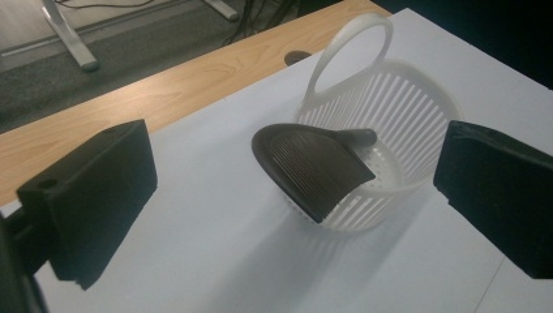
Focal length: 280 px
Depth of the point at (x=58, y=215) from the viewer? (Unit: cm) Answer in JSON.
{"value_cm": 5.3}
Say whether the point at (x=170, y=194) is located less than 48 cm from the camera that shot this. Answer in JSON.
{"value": true}
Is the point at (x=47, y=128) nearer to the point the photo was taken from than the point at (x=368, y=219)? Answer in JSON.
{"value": false}
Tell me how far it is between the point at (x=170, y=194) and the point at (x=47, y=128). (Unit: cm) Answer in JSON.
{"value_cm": 16.4}
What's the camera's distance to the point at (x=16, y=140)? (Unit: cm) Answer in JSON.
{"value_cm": 27.8}
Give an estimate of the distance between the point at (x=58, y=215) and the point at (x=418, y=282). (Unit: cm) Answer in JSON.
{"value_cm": 25.3}
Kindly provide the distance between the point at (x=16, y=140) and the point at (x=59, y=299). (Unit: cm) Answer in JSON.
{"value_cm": 18.0}
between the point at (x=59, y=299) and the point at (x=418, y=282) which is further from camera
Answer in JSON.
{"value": "point at (x=418, y=282)"}
